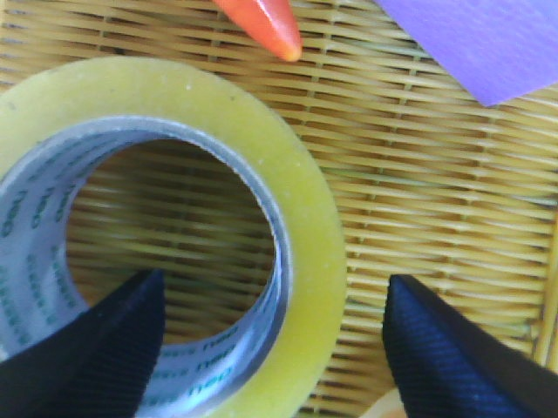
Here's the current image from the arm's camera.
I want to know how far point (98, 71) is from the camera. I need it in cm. 11.0cm
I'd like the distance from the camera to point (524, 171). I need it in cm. 16.2cm
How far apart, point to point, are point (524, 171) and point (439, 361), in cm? 11.5cm
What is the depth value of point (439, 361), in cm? 7.5cm
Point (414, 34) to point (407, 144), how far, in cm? 3.9cm
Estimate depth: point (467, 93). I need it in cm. 16.0cm
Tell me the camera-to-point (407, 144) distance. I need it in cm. 16.2cm
